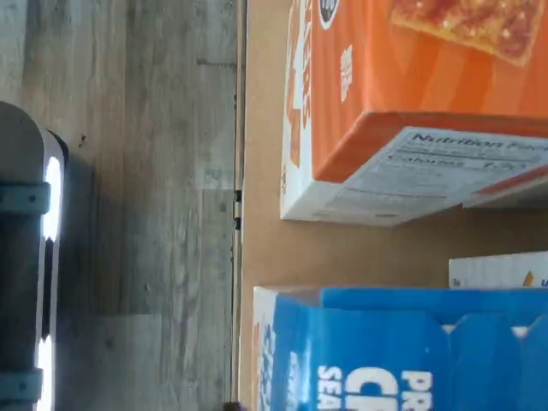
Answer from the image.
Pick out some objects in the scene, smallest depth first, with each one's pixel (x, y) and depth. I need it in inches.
1. orange cracker box: [396, 111]; 4.5 in
2. white box: [530, 270]; 9.4 in

